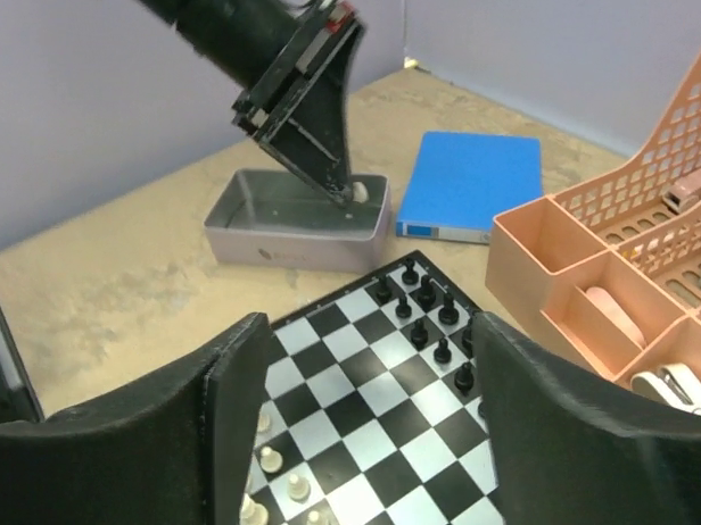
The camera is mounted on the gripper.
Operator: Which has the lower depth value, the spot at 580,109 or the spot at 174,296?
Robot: The spot at 174,296.
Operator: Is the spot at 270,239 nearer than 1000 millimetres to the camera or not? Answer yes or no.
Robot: Yes.
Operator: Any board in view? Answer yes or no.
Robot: Yes.
